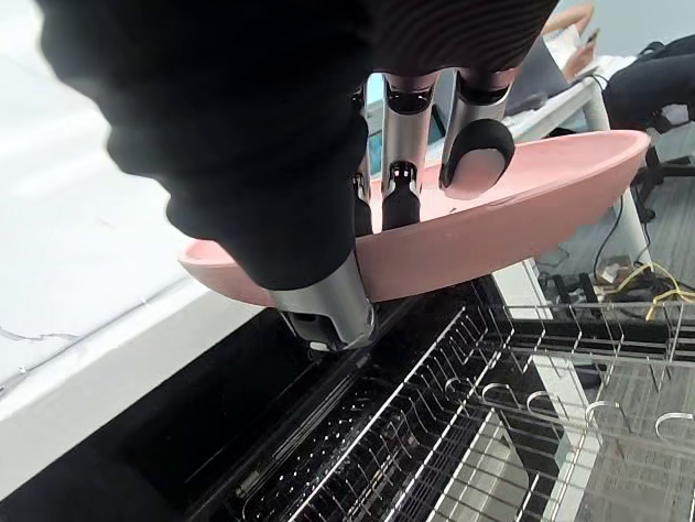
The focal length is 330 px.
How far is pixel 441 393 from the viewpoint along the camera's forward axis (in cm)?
49.6

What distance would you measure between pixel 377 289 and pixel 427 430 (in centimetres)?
45.9

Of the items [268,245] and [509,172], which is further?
[509,172]

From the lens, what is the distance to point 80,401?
0.572 feet

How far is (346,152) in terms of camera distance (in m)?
0.064

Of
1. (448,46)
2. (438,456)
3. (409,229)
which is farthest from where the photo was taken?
(438,456)

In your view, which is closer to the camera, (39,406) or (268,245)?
(268,245)

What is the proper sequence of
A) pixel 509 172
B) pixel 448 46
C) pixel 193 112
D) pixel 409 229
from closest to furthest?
1. pixel 193 112
2. pixel 448 46
3. pixel 409 229
4. pixel 509 172

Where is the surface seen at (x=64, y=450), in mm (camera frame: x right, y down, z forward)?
(-152, 102, 170)

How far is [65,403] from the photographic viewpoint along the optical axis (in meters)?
0.170

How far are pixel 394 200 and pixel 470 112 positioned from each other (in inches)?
2.05

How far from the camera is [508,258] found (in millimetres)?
96

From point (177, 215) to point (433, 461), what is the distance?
1.714 feet

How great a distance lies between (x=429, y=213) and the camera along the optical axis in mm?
228

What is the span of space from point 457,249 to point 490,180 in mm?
46

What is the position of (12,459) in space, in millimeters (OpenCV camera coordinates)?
(-167, 99, 154)

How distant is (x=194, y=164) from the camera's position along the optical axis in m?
0.051

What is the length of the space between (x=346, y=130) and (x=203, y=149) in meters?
0.025

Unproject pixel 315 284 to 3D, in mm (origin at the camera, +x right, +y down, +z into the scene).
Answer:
(-8, 6, 82)

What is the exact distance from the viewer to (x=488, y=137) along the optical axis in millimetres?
109

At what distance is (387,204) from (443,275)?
0.067 metres

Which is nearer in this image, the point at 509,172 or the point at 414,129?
the point at 414,129

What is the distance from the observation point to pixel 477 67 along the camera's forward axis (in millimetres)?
71
